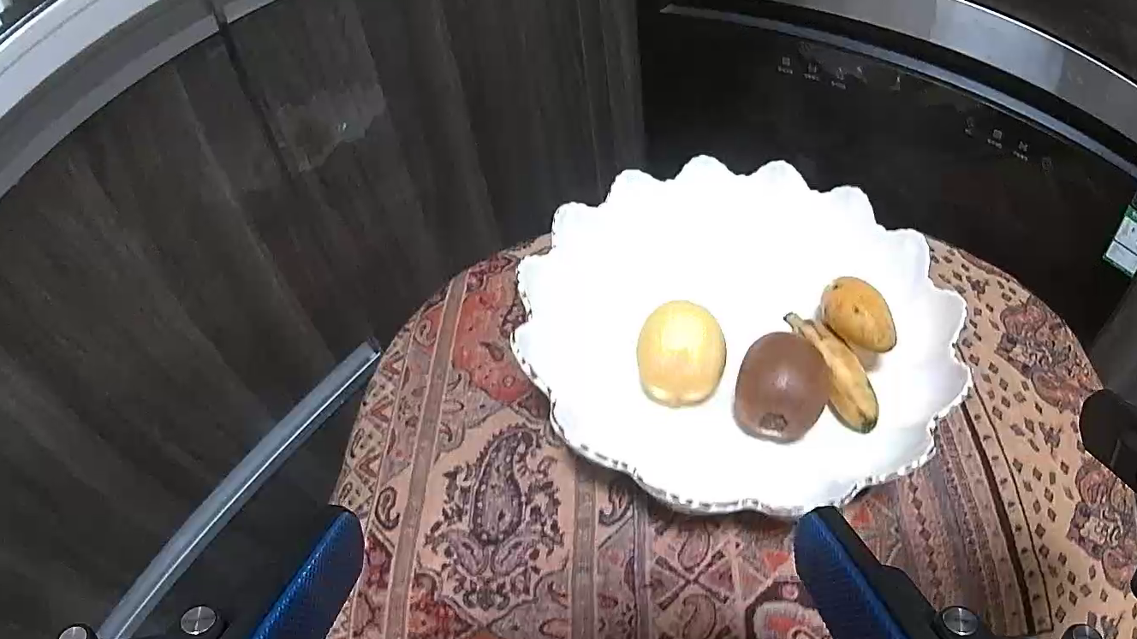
Q1. If the image were rotated 180 degrees in its own plane, which side of the orange-yellow fruit at (858, 313) would the yellow fruit at (681, 352) be on, left or right?
A1. right

Q2. Which side of the image, right or left, is farther from the orange-yellow fruit at (858, 313)?
A2. left

